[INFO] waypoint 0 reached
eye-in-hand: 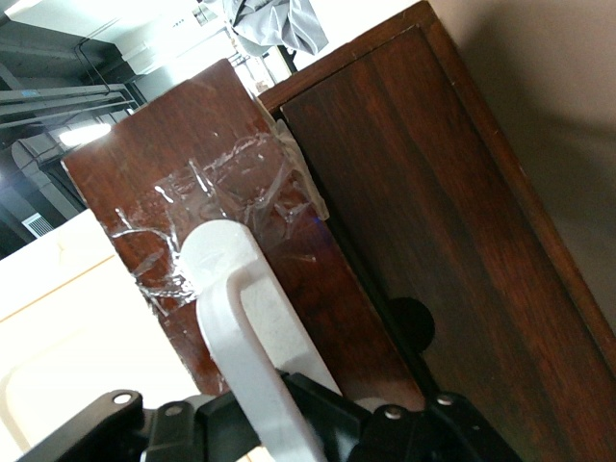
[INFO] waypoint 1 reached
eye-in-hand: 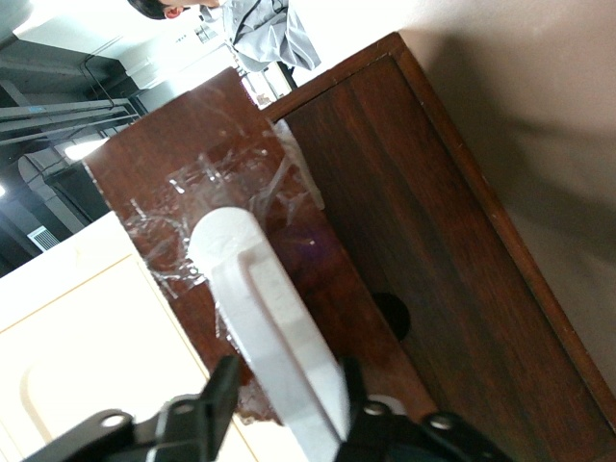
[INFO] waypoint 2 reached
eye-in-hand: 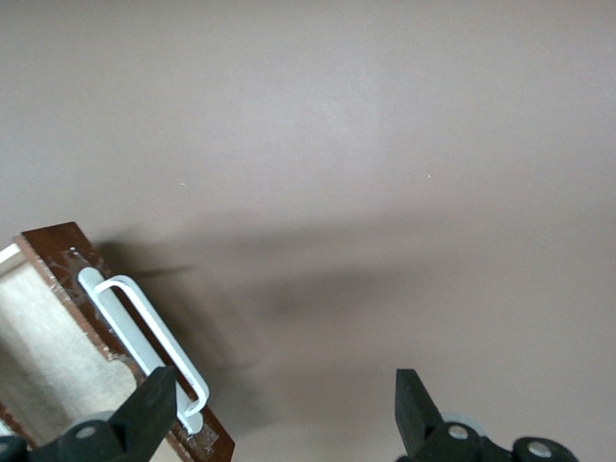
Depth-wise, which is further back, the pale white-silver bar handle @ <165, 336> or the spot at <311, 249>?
The spot at <311, 249>
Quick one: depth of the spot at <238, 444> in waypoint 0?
89 millimeters
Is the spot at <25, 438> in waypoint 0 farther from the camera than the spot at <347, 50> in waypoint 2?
No
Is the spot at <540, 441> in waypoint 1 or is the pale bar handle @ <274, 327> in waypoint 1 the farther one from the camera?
The spot at <540, 441> in waypoint 1
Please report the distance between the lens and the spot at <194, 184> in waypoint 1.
166 millimeters
